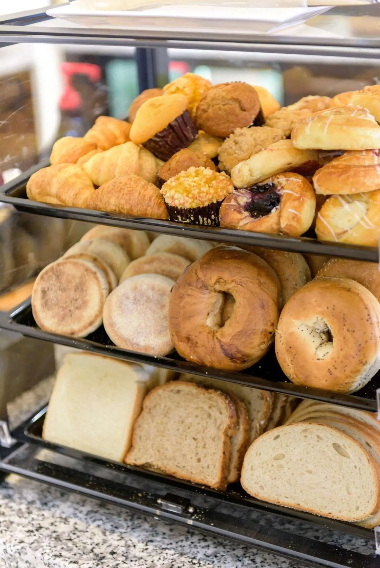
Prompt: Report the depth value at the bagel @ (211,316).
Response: about 97.3 cm

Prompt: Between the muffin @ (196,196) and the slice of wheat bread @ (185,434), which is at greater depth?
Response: the slice of wheat bread

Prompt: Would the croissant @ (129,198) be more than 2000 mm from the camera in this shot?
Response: no

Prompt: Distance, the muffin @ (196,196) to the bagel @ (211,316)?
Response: about 12.6 cm

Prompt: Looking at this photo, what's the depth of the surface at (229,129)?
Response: about 102.5 cm

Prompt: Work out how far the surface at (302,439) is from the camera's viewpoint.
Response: about 99.0 cm

